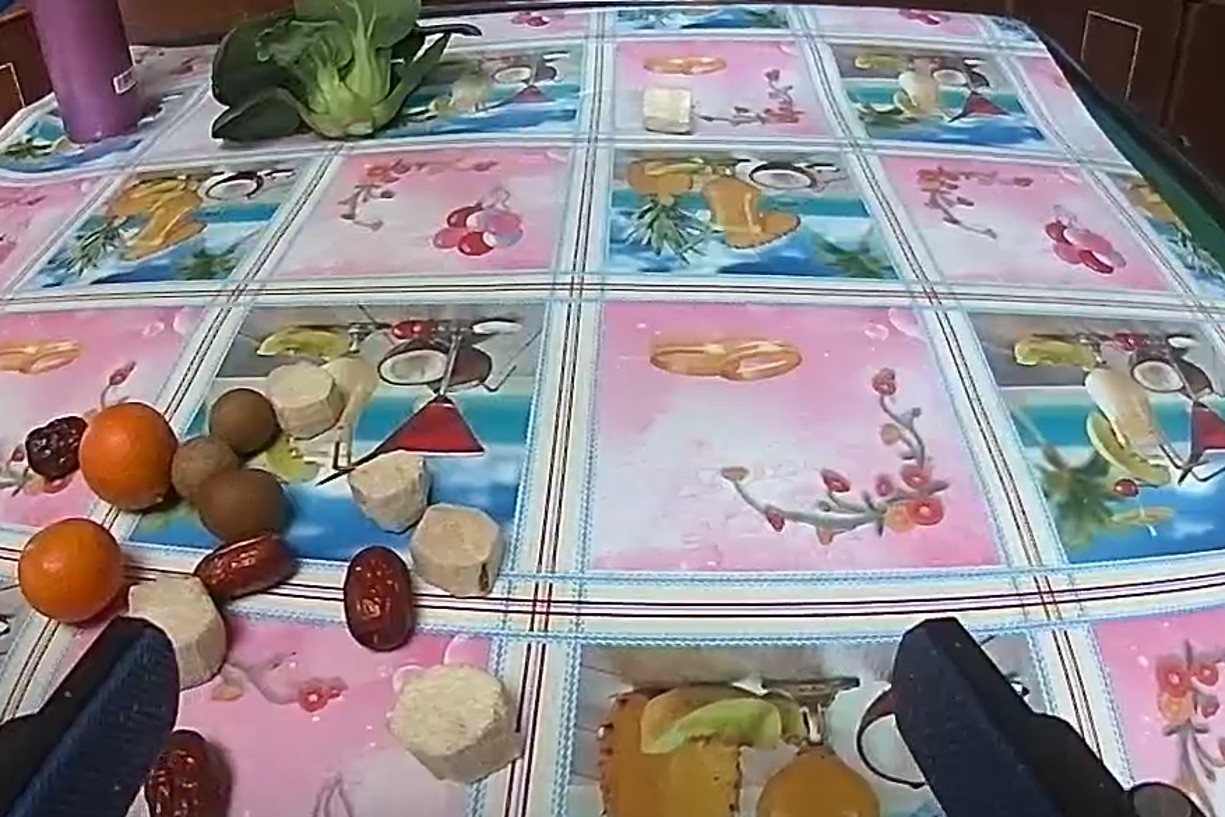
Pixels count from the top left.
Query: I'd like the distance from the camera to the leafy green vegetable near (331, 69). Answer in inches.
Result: 17.5 inches.
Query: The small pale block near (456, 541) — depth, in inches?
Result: 8.9 inches.
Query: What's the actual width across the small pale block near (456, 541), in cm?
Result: 2.4 centimeters.
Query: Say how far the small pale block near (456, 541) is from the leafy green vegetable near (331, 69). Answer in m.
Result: 0.317 meters.
